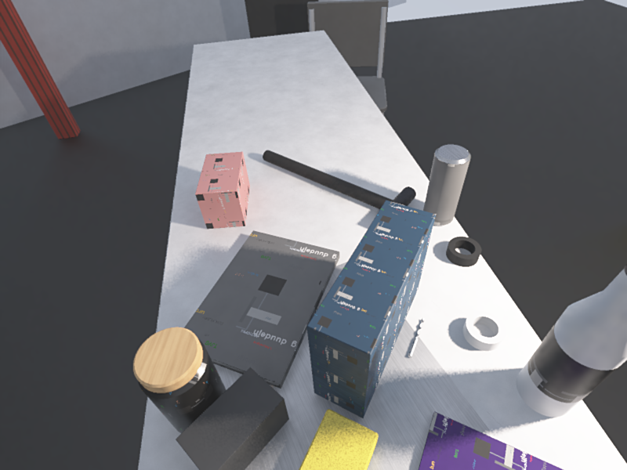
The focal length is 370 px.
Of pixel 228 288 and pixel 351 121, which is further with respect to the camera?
pixel 351 121

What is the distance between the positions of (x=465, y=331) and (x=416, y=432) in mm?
146

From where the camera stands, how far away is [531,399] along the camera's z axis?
1.392 ft

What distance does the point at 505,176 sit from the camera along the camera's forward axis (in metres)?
2.204

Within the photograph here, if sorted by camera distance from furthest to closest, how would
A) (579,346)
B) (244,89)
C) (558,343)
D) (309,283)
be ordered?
(244,89), (309,283), (558,343), (579,346)

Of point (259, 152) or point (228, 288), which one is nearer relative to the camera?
point (228, 288)

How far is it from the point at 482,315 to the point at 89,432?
1395 millimetres

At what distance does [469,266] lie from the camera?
585 mm

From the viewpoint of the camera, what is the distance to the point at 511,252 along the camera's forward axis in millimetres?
1781

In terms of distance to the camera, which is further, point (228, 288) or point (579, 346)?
point (228, 288)

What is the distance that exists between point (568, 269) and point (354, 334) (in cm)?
175.3

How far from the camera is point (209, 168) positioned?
0.673 metres

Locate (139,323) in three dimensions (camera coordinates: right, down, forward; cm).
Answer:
(-74.0, 37.9, 159.6)

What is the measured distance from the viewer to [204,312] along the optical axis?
53.1 centimetres

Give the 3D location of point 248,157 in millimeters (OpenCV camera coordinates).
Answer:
(-145, -173, 841)

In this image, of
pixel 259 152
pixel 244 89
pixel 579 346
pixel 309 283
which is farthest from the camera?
pixel 244 89

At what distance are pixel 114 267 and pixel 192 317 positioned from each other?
1.541m

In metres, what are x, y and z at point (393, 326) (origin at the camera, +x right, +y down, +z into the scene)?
(0.088, 0.101, 0.413)

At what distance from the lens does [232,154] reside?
2.301ft

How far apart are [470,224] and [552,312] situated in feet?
1.862

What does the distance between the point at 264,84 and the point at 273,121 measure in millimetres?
243

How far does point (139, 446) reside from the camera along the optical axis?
1.250 m

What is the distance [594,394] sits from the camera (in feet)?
4.260
